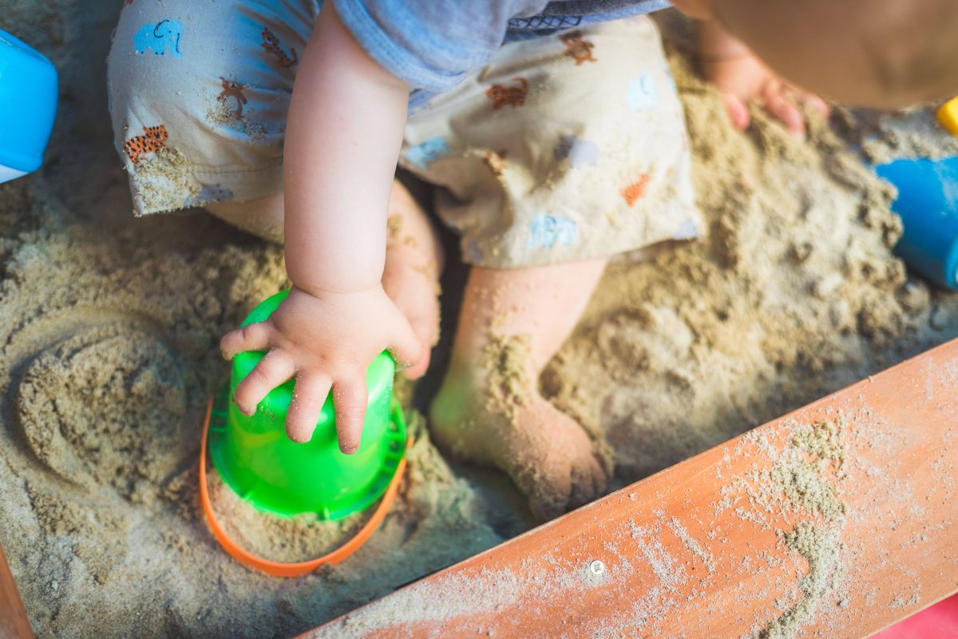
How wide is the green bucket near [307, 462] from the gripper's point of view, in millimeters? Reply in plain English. I'd estimate 120 mm.
